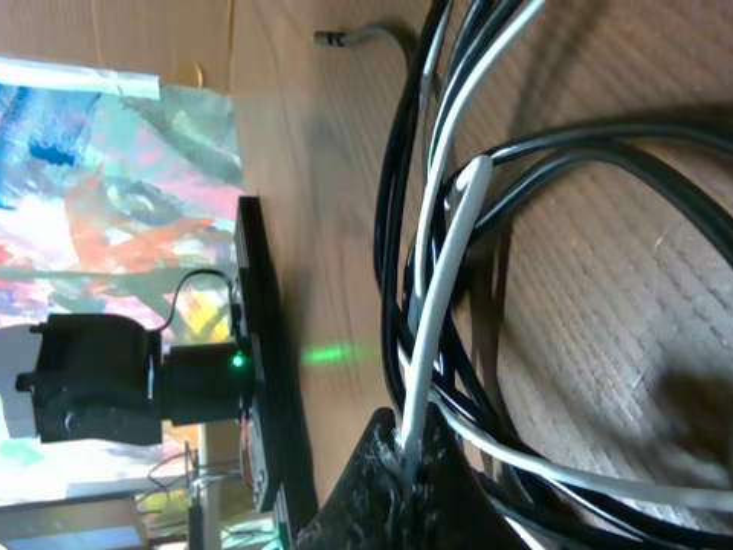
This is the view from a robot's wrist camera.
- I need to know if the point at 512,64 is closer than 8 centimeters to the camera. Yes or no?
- no
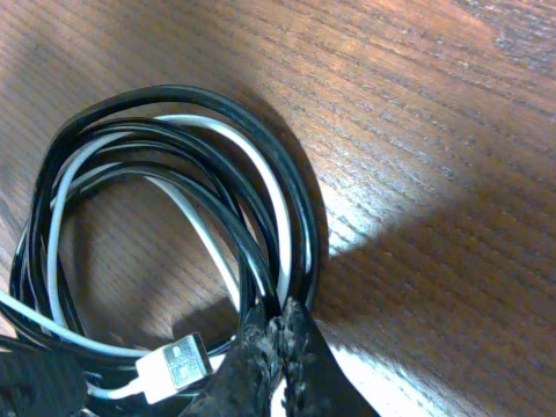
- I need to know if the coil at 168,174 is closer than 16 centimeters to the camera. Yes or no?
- yes
